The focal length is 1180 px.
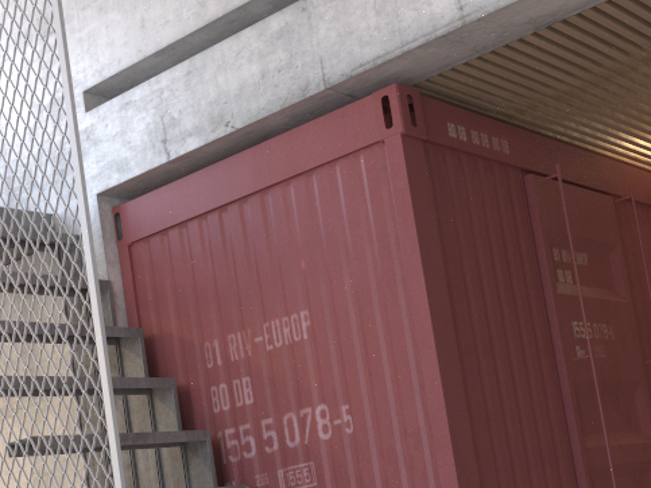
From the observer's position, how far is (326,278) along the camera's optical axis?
5.42 metres

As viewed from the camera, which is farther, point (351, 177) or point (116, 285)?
point (116, 285)

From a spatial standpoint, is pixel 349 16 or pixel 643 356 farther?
pixel 643 356

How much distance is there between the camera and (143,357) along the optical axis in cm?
599

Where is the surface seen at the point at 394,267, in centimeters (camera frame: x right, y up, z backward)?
(30, -10, -516)

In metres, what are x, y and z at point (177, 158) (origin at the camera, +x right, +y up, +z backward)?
(-0.72, 0.41, -5.97)

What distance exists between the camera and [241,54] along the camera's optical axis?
571 centimetres

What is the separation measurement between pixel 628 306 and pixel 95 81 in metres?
3.08

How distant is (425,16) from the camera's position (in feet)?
16.5

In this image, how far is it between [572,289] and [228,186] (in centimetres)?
180

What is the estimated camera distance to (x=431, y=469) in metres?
4.93

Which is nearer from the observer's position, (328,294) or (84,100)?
(328,294)

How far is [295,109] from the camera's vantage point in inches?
219

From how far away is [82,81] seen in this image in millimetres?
6480

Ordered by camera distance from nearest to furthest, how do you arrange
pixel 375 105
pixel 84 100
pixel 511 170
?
pixel 375 105 → pixel 511 170 → pixel 84 100

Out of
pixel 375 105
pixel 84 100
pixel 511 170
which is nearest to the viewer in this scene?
pixel 375 105

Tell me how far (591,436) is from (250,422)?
1697 millimetres

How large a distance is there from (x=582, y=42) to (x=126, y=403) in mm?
2839

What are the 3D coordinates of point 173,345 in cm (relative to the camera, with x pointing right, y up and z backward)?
(-76, -52, -603)

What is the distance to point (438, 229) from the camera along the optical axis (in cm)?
526

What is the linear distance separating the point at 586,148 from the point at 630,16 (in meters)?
1.77

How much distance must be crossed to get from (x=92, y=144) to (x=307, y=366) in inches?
71.4

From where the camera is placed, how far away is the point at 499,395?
17.3 feet
